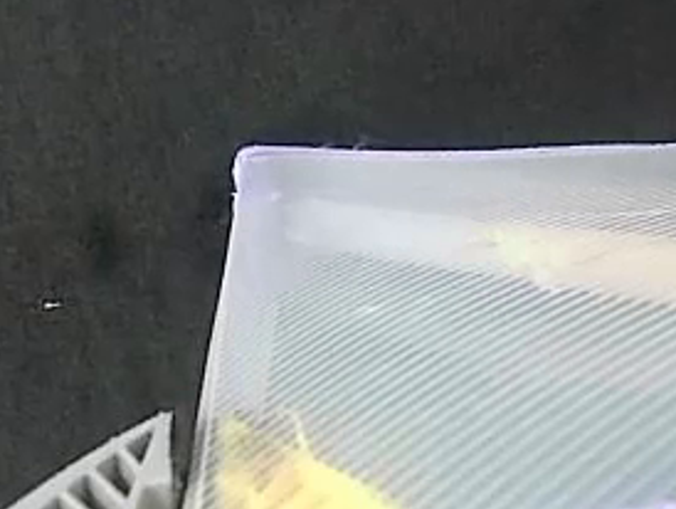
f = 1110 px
Q1. Where along the depth axis is the spot at pixel column 509, row 33, counting from the camera? Report lengths in meters. Just the number.
A1. 0.278

Q2. The spot at pixel column 354, row 139 to the spot at pixel column 514, row 48, how far? Report lengths in meters. Just the number.
A2. 0.046

Q3. Checking: how far is the spot at pixel column 238, row 161 from my camera right now? Report lengths in meters. Just the number.
A3. 0.274

Q4. How far is the spot at pixel column 62, row 114 from me, looking through this camera? Report lengths in meters. Just the number.
A4. 0.279

Q5. Where along the depth axis is the spot at pixel column 514, row 48, counting from the camera? Report lengths in meters. Just the number.
A5. 0.278

Q6. depth of the spot at pixel column 40, row 58
Report lengths in meters. Just the number.
A6. 0.280

Q7. Camera distance of the spot at pixel column 60, row 166? Report lengths in meters. Just the number.
A7. 0.279

